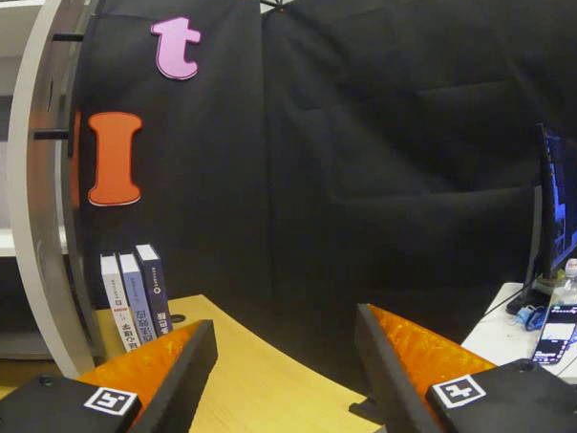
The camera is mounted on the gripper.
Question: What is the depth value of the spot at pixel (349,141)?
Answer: 94.4 cm

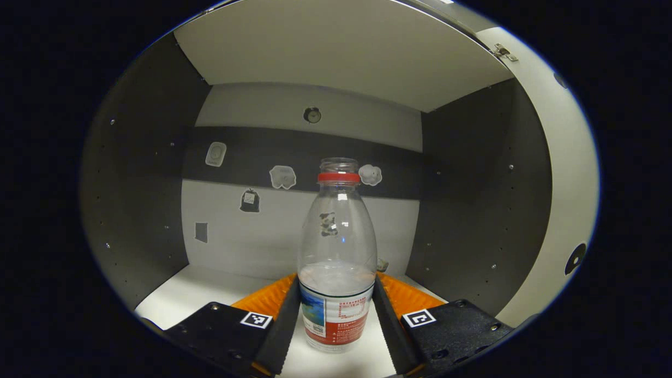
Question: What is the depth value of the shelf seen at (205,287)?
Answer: 20.6 cm

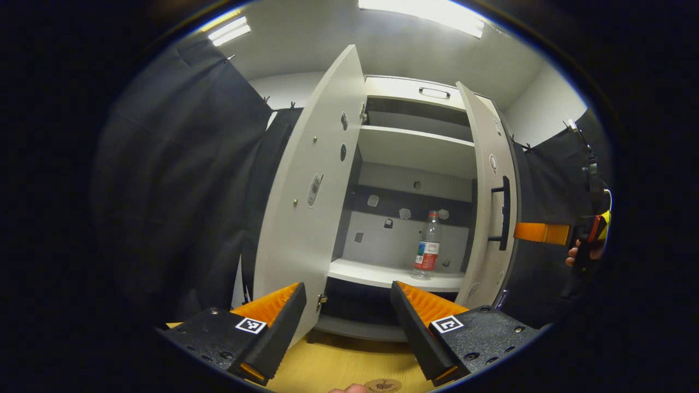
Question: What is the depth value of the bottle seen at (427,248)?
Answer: 45.1 cm

